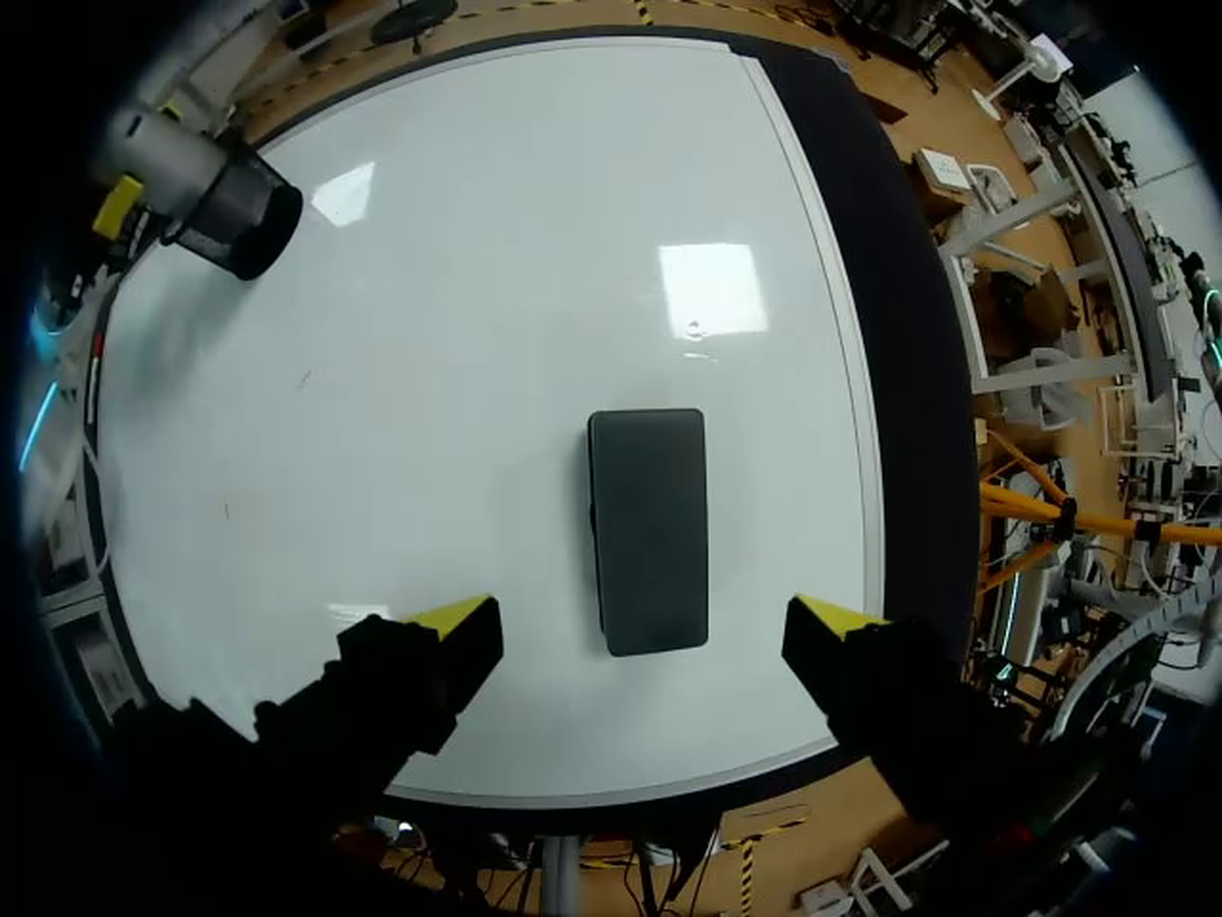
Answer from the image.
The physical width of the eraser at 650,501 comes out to 4.6 centimeters.
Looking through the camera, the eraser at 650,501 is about 15.7 centimeters away.
